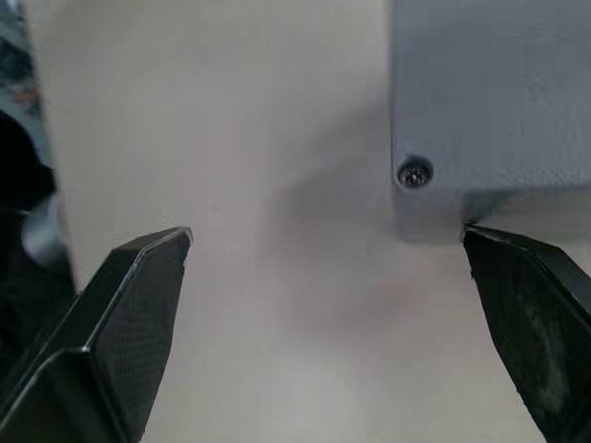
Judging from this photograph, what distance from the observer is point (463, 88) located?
0.268 feet

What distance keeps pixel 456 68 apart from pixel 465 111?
0.42 inches

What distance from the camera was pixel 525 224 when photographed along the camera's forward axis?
4.12 inches

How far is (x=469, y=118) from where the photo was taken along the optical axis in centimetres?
8.0

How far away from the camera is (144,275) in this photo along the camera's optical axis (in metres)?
0.072

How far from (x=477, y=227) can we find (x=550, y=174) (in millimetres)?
27

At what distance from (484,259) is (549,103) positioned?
0.036 metres

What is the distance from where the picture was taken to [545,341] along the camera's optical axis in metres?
0.067

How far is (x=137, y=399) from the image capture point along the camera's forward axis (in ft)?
0.227

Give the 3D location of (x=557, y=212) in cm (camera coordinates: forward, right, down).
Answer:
(9.0, 6.3, -0.2)

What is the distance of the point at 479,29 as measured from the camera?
8.2 cm

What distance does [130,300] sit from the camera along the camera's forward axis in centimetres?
6.6

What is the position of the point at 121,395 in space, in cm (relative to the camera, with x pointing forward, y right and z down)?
(6.4, -2.8, 2.8)

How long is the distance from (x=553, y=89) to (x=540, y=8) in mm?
19

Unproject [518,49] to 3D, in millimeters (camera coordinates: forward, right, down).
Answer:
(79, 47, -36)

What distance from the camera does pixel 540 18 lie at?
7.8 centimetres

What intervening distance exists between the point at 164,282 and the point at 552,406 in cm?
7.7
